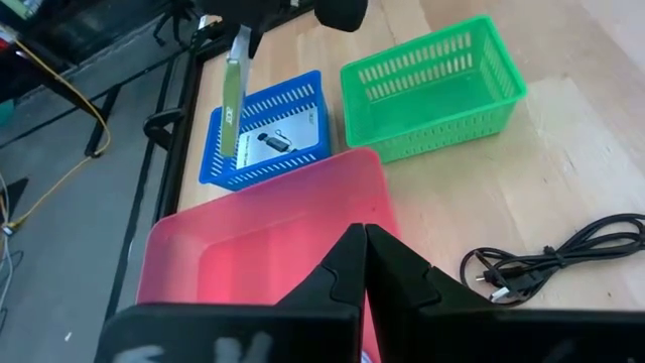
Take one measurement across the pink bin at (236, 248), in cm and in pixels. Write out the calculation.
Real size ≈ 26.0 cm
Edge pixels: (139, 290), (388, 199)
Apparent size = √((388 − 139)² + (290 − 199)²) = 265 px
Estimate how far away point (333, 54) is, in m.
0.471
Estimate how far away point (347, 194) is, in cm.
33.2
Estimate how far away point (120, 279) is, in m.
1.694
